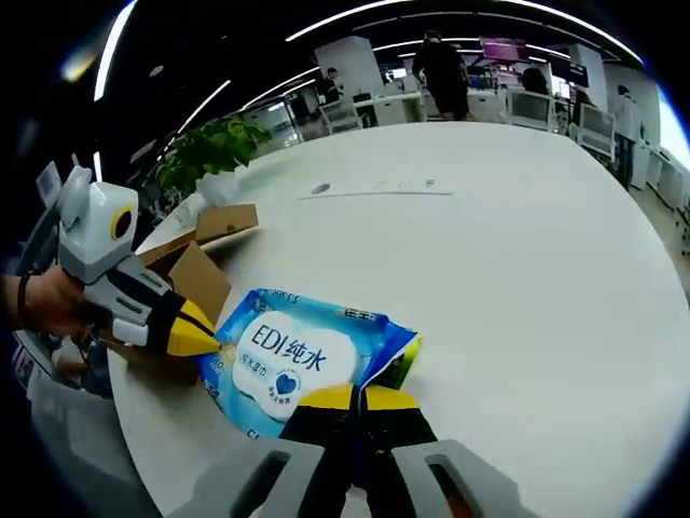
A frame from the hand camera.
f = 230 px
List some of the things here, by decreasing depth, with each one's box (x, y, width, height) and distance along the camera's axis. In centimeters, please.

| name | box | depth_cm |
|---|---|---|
| white office chair | [319, 101, 44, 34] | 261.6 |
| green potted plant | [155, 119, 115, 86] | 50.1 |
| cardboard box | [101, 205, 158, 179] | 20.8 |

